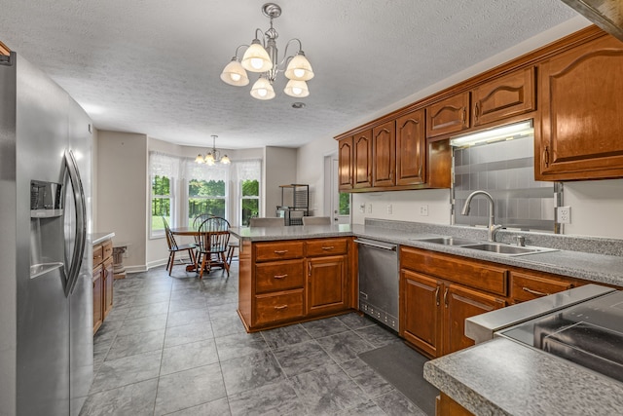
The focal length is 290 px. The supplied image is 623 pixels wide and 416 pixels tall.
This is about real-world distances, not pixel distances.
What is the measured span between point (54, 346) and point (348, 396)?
5.01 feet

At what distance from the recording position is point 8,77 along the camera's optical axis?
101 centimetres

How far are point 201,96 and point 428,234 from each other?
285 cm

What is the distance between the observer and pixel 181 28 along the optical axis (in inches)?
78.5

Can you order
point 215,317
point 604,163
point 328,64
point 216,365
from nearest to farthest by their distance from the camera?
point 604,163
point 216,365
point 328,64
point 215,317

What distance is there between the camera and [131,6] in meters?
1.77

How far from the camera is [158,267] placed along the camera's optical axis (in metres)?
5.27

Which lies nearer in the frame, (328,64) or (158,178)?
(328,64)

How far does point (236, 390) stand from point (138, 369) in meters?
0.77

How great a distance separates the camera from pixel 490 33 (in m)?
2.07

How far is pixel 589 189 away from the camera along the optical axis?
183 centimetres

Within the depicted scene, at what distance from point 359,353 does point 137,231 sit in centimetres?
437

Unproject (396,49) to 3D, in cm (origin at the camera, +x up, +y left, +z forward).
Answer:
(124, -67, 227)

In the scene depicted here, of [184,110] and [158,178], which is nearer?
[184,110]

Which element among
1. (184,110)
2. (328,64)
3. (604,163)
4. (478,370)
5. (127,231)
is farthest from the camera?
(127,231)

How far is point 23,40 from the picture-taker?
213 centimetres

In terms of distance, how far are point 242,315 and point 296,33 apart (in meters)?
2.50

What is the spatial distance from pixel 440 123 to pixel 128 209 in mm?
4931

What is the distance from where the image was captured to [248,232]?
9.50ft

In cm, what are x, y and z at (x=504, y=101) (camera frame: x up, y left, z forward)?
(72, -132, 198)

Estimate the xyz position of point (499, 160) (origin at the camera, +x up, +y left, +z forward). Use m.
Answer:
(0.39, -1.53, 2.36)

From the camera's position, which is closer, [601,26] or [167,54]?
[601,26]

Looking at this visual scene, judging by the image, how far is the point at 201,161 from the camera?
5.18 meters
